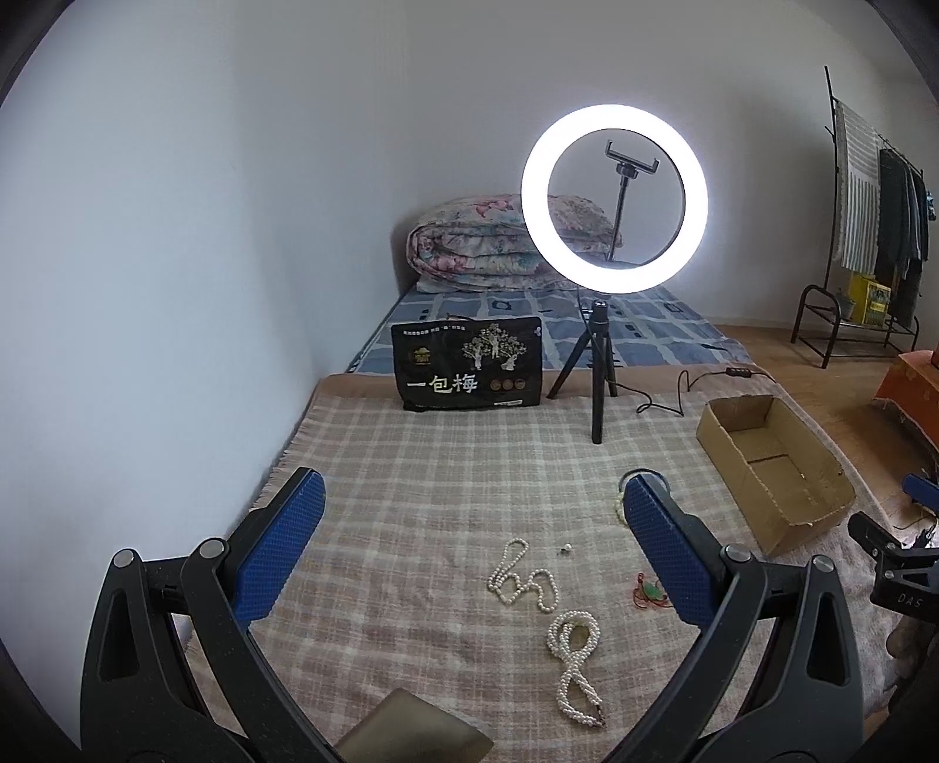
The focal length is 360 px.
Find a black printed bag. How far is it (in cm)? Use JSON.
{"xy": [467, 364], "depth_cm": 57.8}
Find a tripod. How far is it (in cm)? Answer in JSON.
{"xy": [614, 235], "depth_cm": 43.7}
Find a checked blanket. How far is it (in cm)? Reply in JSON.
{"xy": [423, 505], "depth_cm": 42.1}
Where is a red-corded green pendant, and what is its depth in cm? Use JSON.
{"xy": [650, 591], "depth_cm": 28.4}
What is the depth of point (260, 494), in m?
0.420
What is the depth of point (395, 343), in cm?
57.1
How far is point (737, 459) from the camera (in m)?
0.362
